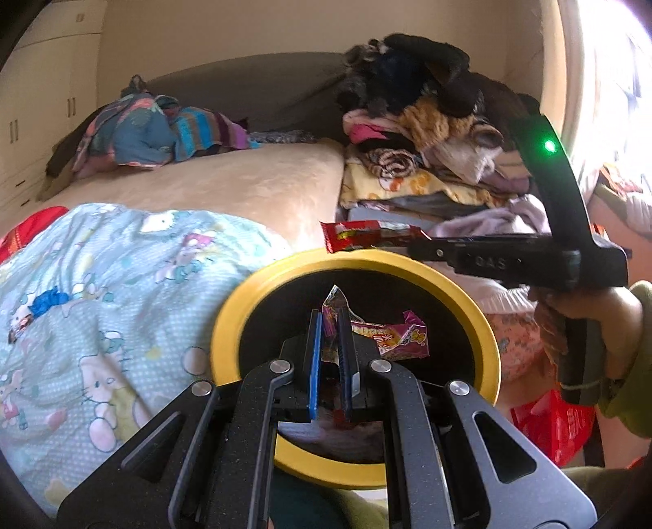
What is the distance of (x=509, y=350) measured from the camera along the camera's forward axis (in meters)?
0.52

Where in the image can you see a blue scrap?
(49, 297)

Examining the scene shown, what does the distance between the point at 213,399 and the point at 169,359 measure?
0.537 feet

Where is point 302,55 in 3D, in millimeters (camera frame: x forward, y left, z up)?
(1203, 151, 1299)

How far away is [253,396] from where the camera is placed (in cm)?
6.3

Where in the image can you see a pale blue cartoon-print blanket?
(102, 293)

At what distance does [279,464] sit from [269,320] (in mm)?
158

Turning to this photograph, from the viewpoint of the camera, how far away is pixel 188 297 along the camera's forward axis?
0.24 m

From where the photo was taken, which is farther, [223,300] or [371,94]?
[371,94]

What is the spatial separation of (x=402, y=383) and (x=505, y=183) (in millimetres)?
1040

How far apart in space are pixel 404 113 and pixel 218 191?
71.2 centimetres

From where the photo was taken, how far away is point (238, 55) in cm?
130.6

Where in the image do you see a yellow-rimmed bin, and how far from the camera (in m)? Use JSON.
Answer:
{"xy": [228, 322], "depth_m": 0.209}

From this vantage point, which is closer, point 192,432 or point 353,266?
point 192,432

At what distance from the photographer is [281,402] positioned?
0.07 m

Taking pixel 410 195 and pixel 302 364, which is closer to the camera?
pixel 302 364

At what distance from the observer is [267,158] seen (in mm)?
892

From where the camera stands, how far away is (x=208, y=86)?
4.219ft

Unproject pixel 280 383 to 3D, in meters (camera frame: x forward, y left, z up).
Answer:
(0.072, 0.014, -0.040)

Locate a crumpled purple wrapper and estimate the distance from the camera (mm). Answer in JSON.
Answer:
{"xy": [387, 338], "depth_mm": 135}

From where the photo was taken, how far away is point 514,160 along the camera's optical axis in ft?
2.35
